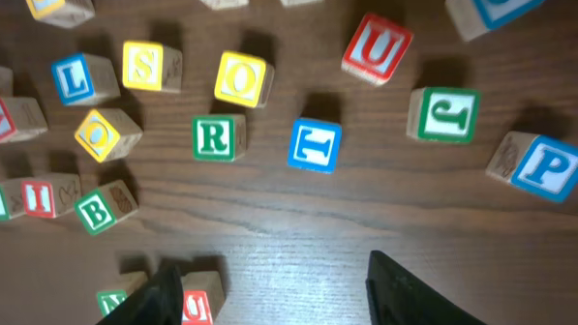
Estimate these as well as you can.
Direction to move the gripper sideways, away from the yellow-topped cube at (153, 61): right.
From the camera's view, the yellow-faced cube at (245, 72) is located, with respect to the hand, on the left.
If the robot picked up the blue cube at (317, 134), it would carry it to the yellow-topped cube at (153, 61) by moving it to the left in the frame.
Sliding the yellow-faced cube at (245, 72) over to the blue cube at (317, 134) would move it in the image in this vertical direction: down.
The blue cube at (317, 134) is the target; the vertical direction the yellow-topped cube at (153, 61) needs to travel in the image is down.
